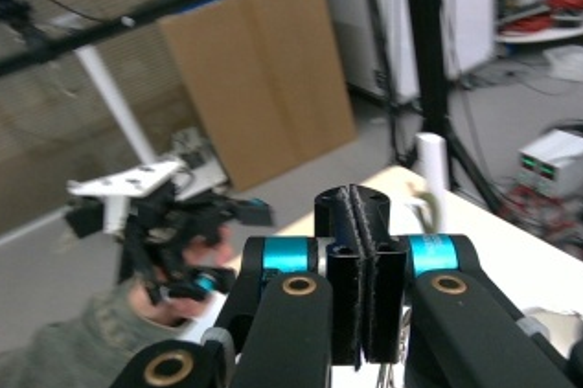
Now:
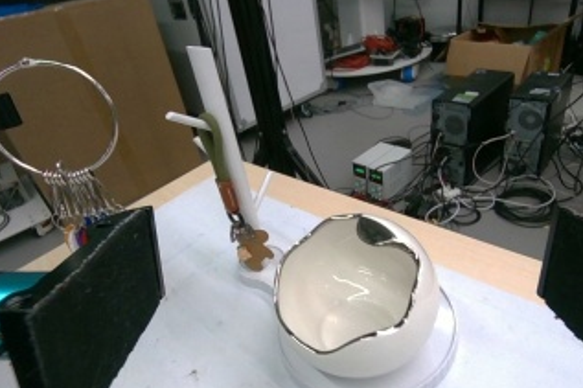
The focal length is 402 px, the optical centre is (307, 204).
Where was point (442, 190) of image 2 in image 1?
out of view
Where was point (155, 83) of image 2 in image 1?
[319, 59]
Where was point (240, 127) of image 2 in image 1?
[397, 102]
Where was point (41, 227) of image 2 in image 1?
[216, 187]
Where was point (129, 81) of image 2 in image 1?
[297, 58]
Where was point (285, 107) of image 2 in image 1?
[449, 82]
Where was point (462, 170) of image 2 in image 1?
out of view
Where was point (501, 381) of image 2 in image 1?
out of view
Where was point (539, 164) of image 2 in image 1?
out of view
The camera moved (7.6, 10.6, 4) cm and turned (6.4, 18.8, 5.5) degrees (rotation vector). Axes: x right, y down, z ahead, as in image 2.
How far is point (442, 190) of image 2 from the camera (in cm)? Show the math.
In image 1: out of view, so can't triangulate
Depth: about 159.5 cm
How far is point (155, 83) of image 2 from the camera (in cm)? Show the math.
In image 1: (319, 59)
Lens distortion: small
With the camera's turn undone = (319, 59) rotated by (-6.4, -18.8, -5.5) degrees = (173, 108)
Disparity in y = 108 - 83 = 25 px
Pixels from centre = 108 - 204 = -96 px
Depth = (focal length * move down - pixels from centre * move ahead) / disparity = (402 * 10.6 - (-96) * 4) / 25 = (4261.2 - (-384)) / 25 = 4645.2 / 25 = 185.8 cm
